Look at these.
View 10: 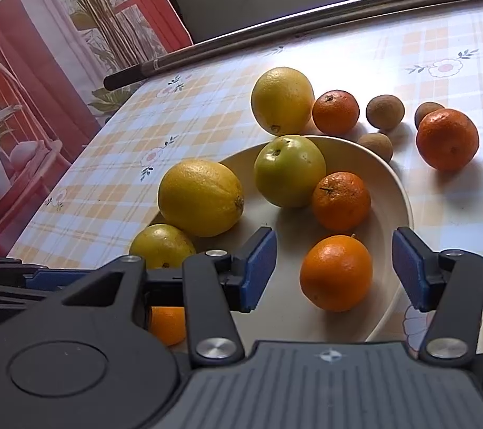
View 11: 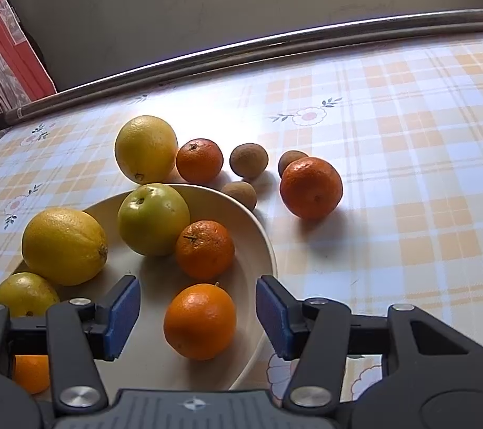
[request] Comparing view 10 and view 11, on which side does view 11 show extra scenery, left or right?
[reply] right
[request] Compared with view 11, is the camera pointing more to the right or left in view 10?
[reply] left
